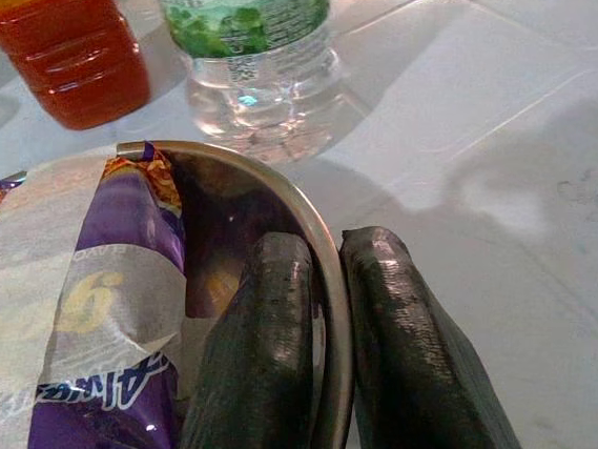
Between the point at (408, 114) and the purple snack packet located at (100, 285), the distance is 145 millimeters.
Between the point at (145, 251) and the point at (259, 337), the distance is 62 millimeters.
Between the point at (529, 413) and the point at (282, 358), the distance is 75 millimeters.
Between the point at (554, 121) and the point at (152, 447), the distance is 181 millimeters.
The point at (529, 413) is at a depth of 102 millimeters.
